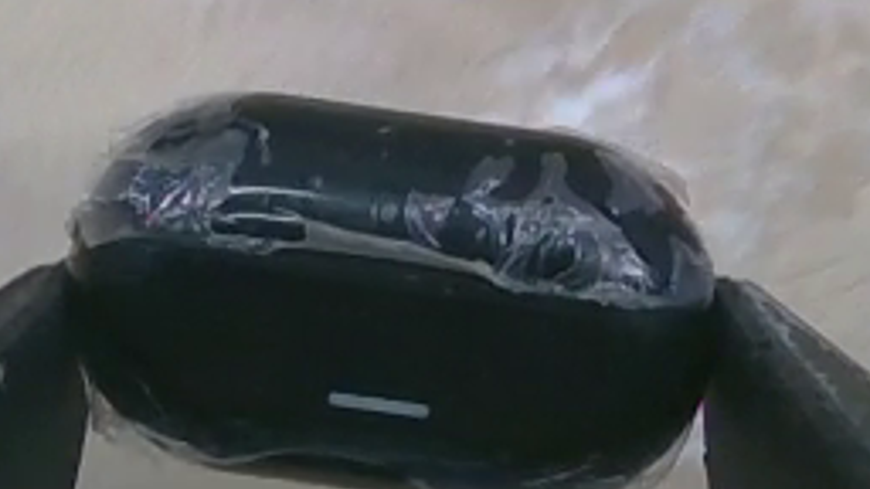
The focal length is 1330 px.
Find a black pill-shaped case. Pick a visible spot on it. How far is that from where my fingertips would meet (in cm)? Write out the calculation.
Where the fingertips would meet: pixel (393, 314), depth ≈ 14.8 cm
Black pill-shaped case: pixel (402, 303), depth ≈ 12.7 cm
Forward = object depth - fingertip depth = 12.7 - 14.8 = -2.1 cm
Right of the fingertips ≈ 0.2 cm
Down from the fingertips ≈ -0.5 cm
Straight-line distance = sqrt(forward^2 + right^2 + down^2) = sqrt((-2.1)^2 + 0.2^2 + (-0.5)^2) = 2.2 cm
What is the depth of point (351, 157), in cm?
12.9
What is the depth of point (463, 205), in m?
0.127
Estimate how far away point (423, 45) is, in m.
0.270
